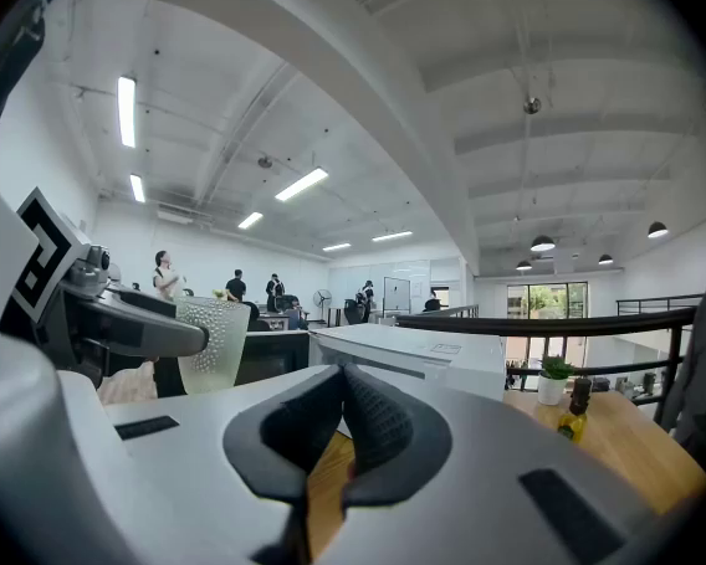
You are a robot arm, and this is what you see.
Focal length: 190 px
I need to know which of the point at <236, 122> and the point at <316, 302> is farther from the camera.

The point at <316, 302>

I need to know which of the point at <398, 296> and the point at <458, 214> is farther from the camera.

The point at <398, 296>

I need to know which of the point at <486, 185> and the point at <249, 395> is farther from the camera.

The point at <486, 185>

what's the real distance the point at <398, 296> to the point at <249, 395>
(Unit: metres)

5.63 m

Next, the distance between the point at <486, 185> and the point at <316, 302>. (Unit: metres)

6.00 m

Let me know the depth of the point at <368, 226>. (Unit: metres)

6.09 m

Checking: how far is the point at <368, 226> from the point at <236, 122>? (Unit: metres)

4.75 m

